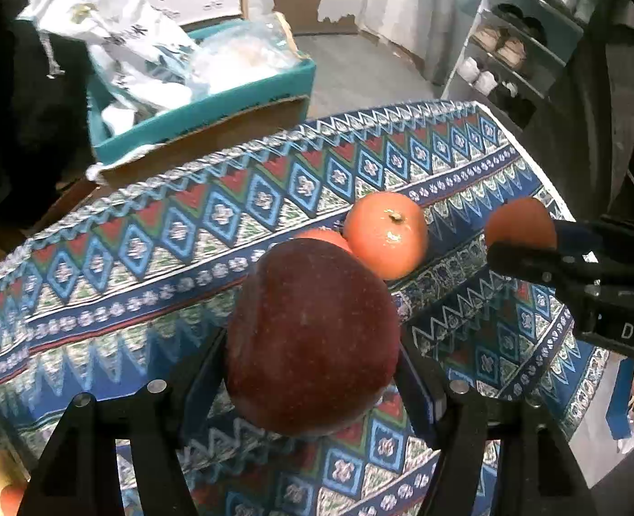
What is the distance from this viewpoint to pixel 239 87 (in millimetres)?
310

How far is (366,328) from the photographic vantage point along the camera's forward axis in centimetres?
7.8

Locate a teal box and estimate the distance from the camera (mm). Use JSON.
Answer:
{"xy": [199, 109], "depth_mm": 301}

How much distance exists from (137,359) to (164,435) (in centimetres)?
12.8

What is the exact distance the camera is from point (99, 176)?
279 mm

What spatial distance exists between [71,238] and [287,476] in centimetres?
23.9

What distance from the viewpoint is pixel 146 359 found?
151mm

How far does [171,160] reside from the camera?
0.34 m

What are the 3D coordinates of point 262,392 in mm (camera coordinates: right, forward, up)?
(-16, 74, -39)

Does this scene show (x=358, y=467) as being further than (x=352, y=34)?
No

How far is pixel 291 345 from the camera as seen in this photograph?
2.78 inches

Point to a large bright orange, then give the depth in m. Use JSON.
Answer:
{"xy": [386, 234], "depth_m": 0.177}

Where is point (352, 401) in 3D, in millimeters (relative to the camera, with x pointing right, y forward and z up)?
(11, 77, -44)

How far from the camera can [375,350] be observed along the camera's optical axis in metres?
0.08

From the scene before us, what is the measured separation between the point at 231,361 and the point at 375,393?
4.9 cm

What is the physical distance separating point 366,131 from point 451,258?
14.6 cm

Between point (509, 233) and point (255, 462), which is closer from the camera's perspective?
point (509, 233)

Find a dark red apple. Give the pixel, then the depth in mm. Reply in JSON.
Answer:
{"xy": [312, 337], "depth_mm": 71}

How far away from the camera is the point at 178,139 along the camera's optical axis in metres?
0.31

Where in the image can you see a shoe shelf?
(521, 45)

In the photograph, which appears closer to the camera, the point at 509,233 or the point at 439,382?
the point at 439,382
